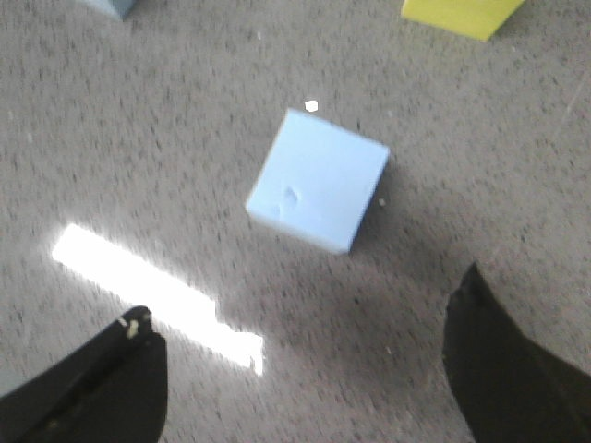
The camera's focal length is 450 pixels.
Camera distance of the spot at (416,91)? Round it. Approx. 12 inches.
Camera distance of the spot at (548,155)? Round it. Approx. 12 inches.
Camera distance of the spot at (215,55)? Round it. Approx. 12 inches.
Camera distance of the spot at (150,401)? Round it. Approx. 4 inches.
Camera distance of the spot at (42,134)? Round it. Approx. 12 inches.
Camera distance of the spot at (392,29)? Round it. Approx. 12 inches.
